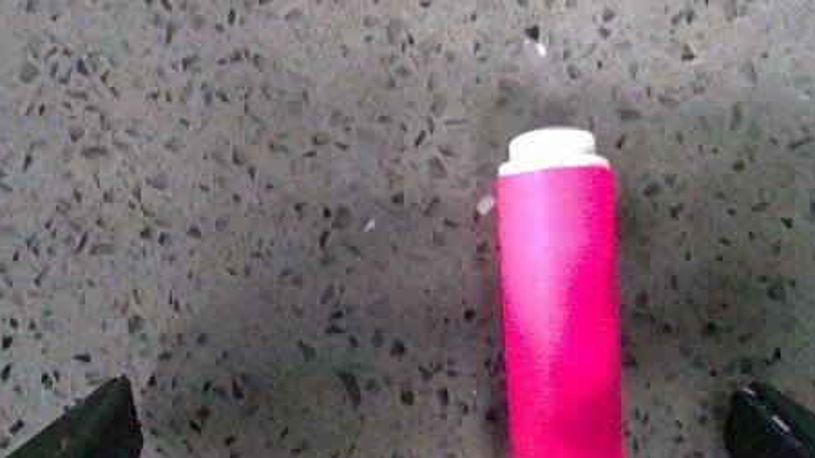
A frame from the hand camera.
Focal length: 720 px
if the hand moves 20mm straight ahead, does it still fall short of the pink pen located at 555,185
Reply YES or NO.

NO.

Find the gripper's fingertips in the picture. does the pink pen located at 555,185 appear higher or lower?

In the picture, the pink pen located at 555,185 appears higher than the gripper's fingertips.

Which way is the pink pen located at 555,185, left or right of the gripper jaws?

Easy: right.

